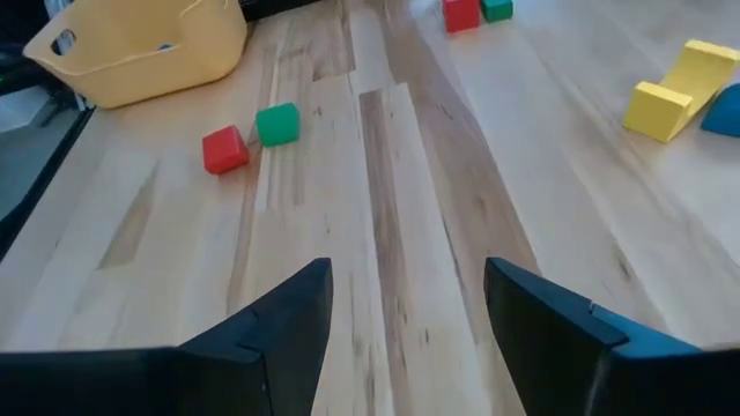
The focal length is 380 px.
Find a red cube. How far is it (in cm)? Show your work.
Location: (224, 149)
Edge pixels: (203, 158), (243, 142)
Apparent size = sqrt((243 - 203)^2 + (158 - 142)^2) = 43 px
True size: about 3.3 cm
Distance = focal length * true size / apparent size = 380 * 3.3 / 43 = 29.2 cm
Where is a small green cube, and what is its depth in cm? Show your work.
Location: (279, 119)
Edge pixels: (257, 130), (298, 120)
Apparent size = sqrt((298 - 257)^2 + (130 - 120)^2) = 42 px
True size: about 3.5 cm
Distance = focal length * true size / apparent size = 380 * 3.5 / 42 = 31.7 cm
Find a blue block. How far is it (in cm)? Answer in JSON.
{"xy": [720, 123], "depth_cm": 22.2}
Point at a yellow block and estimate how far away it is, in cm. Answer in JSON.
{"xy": [666, 104], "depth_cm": 21.6}
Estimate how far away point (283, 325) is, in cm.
6.8
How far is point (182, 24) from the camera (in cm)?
34.8
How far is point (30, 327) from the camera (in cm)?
25.9
